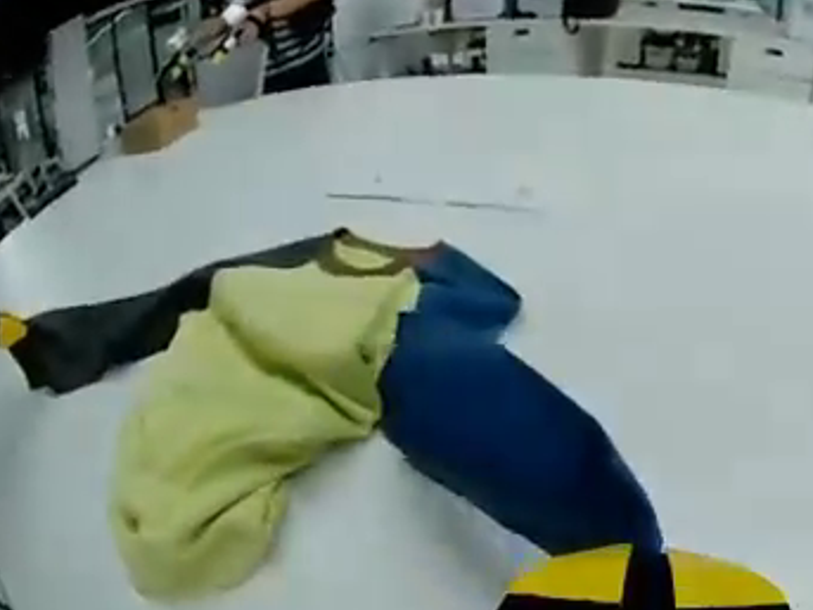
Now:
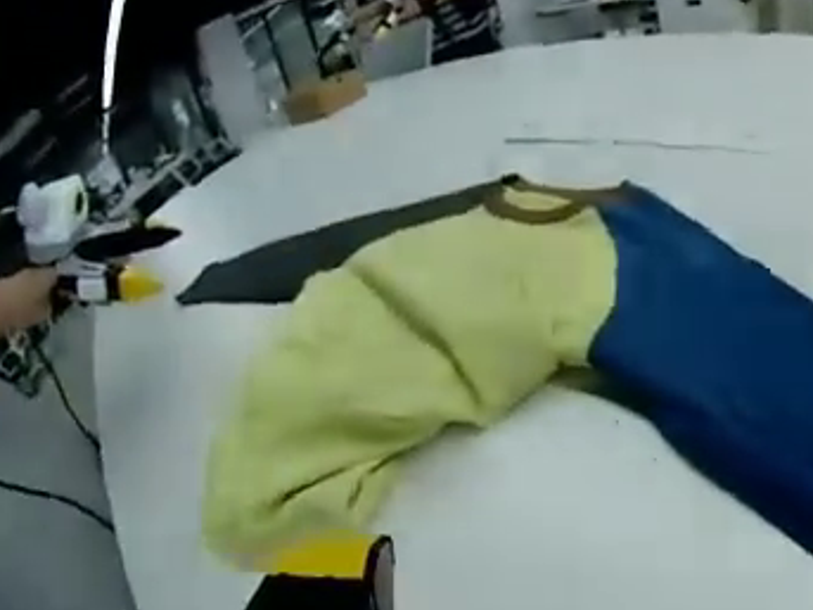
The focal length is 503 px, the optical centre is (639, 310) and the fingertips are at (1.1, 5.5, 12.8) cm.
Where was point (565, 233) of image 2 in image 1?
[387, 295]
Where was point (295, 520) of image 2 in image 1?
[218, 542]
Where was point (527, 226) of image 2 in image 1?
[358, 278]
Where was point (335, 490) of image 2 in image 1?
[250, 509]
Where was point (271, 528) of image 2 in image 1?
[197, 551]
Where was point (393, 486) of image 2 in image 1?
[290, 504]
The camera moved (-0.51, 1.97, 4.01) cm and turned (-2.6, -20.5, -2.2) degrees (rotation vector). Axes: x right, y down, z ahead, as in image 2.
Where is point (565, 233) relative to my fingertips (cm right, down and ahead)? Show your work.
Match in image 1: (387, 295)
Lens distortion: large, but it has little effect on this depth
With the camera's turn undone = (387, 295) rotated by (2.6, 20.5, 2.2) degrees = (586, 269)
Shift in y = 269 - 233 = 36 px
Pixels from centre = 269 - 310 = -41 px
Depth = (focal length * move down - pixels from centre * move ahead) / shift = (503 * 1.97 - (-41) * 4.01) / 36 = (990.91 - (-164.41)) / 36 = 1155.32 / 36 = 32.1 cm
Right of the camera = (x - centre x) * depth / focal length = (565 - 639) * 32.1 / 503 = -4.7 cm
Down from the camera = (y - centre y) * depth / focal length = (233 - 310) * 32.1 / 503 = -4.9 cm
From the fingertips = (right, down, depth) - fingertips = (-4.7, -4.9, 32.1) - (1.1, 5.5, 12.8) = (-5.8, -10.4, 19.3) cm
Is that point where the fingertips would close? no
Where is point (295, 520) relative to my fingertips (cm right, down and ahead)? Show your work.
Match in image 1: (218, 542)
Lens distortion: too large to triangulate
Depth: about 17.6 cm
Right of the camera: about -15.8 cm
Down from the camera: about 9.7 cm
From the fingertips = (right, down, depth) - fingertips = (-15.8, 9.7, 17.6) - (1.1, 5.5, 12.8) = (-16.9, 4.2, 4.8) cm
Is that point where the fingertips would close? no
